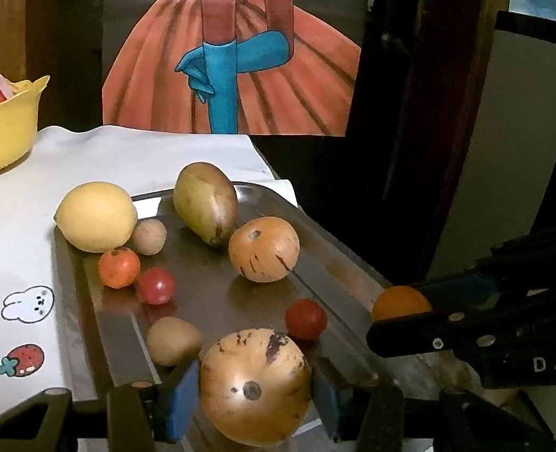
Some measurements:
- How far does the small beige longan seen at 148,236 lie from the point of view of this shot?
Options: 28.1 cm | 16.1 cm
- 28.1 cm
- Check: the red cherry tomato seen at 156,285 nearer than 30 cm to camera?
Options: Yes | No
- Yes
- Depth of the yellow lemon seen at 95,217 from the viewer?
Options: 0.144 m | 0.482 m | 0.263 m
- 0.263 m
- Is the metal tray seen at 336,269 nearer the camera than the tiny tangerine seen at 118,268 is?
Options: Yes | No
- No
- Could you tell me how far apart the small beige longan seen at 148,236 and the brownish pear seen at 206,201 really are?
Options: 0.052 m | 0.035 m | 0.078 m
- 0.052 m
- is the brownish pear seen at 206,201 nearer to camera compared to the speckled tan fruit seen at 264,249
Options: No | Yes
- No
